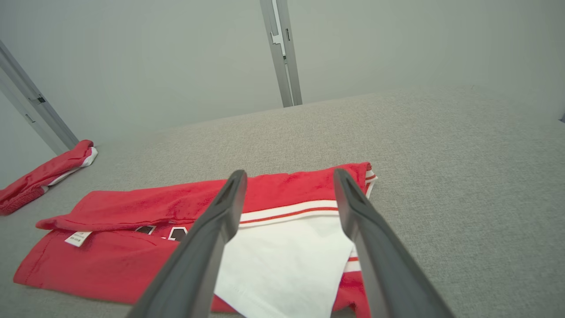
(1) How far is the garment at [176, 212] from where the picture was taken? [cm] Answer in a sentence.
Solution: From the lens, the garment at [176, 212] is about 27.0 cm away.
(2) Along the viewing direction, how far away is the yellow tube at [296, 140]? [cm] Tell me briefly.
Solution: This photo doesn't show any yellow tube.
